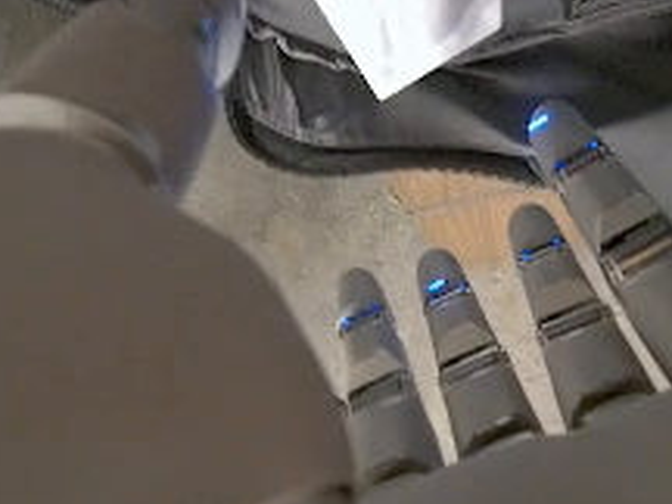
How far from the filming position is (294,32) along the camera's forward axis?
0.299 m

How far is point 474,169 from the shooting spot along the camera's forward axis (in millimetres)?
321

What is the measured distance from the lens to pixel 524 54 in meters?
0.314

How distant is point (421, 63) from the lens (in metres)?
0.246

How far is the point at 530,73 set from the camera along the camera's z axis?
1.042ft

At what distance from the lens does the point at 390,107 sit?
315mm

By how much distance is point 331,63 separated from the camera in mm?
309

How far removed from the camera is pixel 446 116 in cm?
31.8

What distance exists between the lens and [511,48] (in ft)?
1.020
